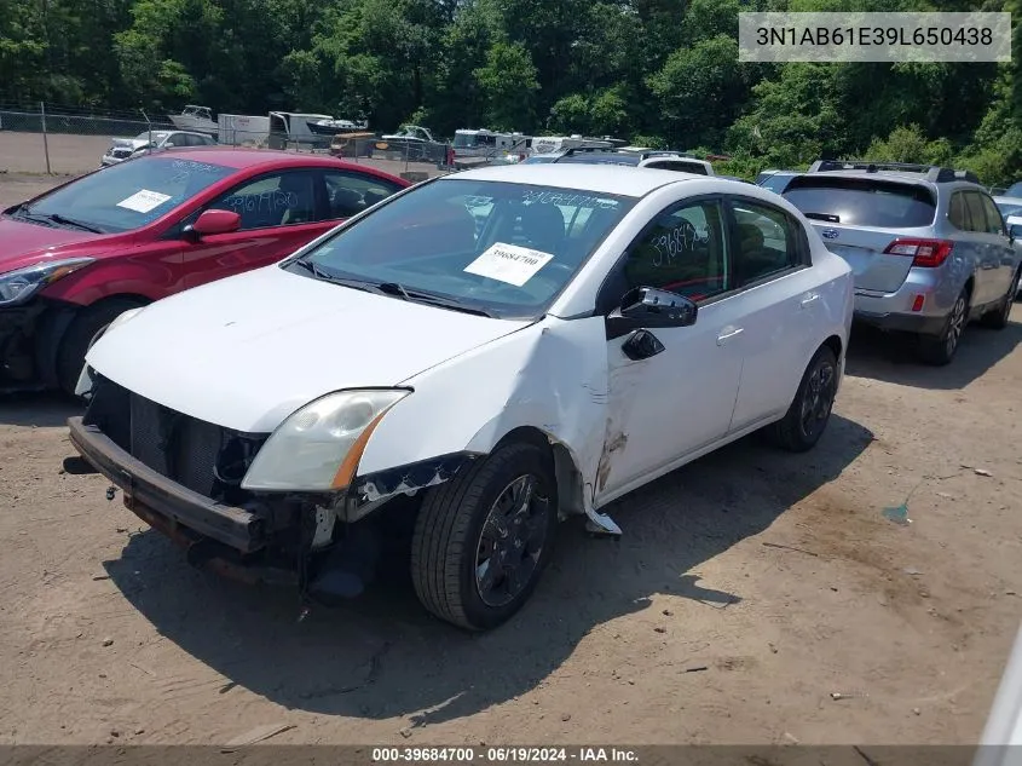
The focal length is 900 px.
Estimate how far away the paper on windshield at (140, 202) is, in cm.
616.8
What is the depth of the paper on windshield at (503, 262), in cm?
396.7
